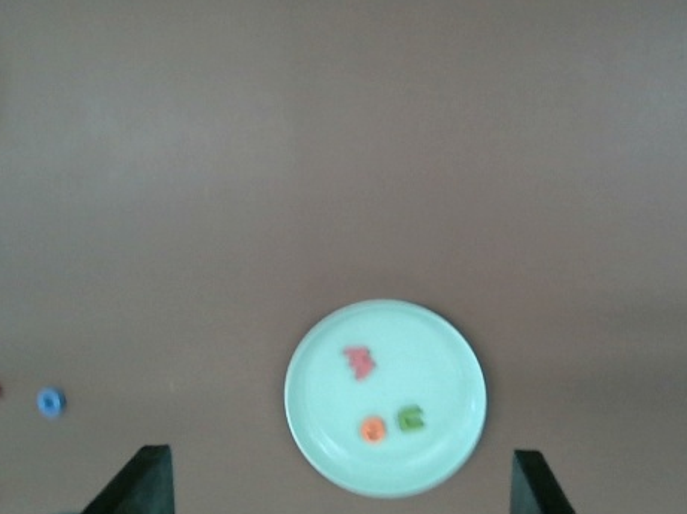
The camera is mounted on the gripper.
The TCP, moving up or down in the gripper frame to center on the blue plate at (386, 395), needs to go 13 centimetres down.
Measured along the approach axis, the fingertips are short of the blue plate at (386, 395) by 41 centimetres.
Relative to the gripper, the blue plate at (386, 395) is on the right.
